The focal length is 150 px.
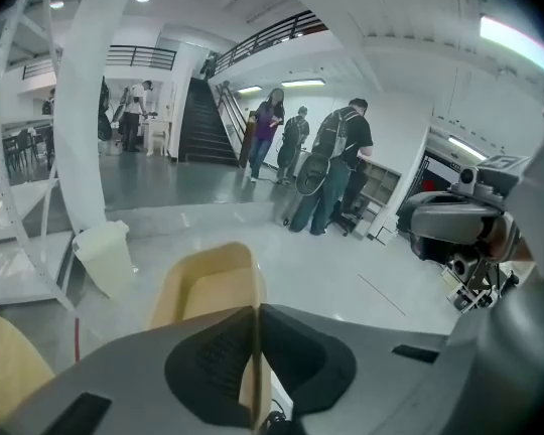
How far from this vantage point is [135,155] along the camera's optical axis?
235.6 cm

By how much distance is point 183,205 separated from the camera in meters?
1.24

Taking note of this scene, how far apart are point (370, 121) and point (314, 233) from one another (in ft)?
8.00

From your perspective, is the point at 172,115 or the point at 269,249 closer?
the point at 269,249

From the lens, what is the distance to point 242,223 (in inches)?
71.07

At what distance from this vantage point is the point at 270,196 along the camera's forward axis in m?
2.12

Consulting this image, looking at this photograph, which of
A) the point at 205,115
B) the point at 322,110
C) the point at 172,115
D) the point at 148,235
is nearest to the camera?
the point at 148,235

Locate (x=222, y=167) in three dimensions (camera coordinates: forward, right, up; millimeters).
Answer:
(2925, -1000, 1026)

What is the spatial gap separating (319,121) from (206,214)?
331.7 centimetres

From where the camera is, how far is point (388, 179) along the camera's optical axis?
2.33 meters

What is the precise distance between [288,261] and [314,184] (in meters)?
0.90

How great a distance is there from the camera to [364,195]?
2394 millimetres

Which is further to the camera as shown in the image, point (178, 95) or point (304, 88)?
point (304, 88)

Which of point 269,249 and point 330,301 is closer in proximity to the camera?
point 330,301

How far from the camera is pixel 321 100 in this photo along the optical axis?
118.78 inches

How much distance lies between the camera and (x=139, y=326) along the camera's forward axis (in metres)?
0.55

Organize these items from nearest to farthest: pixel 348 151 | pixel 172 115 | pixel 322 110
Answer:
pixel 348 151, pixel 172 115, pixel 322 110

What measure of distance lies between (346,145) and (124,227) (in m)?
1.98

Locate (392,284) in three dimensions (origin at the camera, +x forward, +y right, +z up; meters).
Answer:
(1.602, 1.576, -0.840)

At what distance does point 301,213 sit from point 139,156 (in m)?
3.26

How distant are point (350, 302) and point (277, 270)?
2.427 ft

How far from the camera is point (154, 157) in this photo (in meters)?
2.46

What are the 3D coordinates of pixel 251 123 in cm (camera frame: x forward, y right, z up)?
(300.7, -41.9, 205.2)
